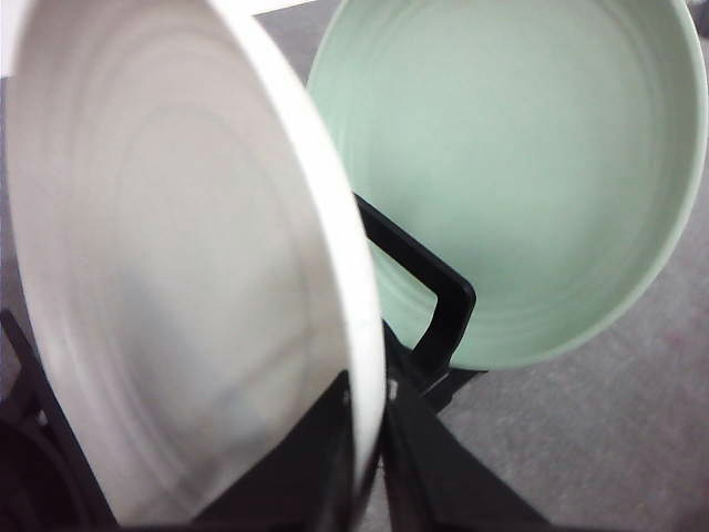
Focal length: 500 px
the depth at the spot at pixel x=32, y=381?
Around 19.7 cm
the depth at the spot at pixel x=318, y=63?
Around 28.8 cm
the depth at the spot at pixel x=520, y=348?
Around 22.5 cm
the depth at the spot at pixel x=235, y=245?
Around 14.6 cm
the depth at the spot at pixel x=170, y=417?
Around 18.4 cm
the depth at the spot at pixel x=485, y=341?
Around 23.7 cm
